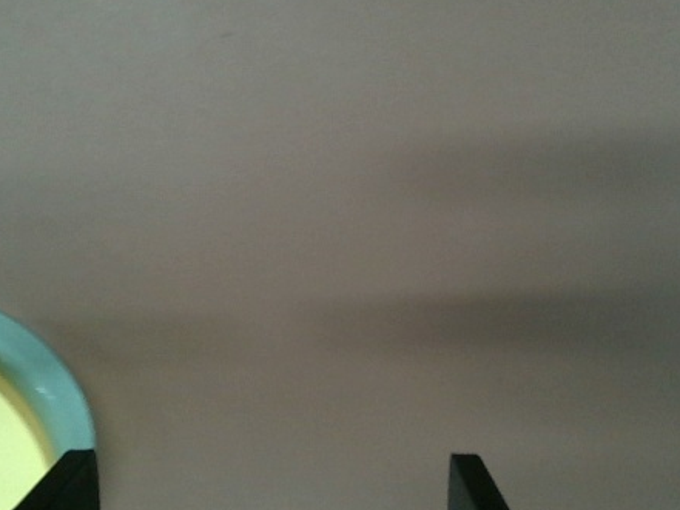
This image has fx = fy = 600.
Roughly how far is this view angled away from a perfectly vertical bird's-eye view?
17°

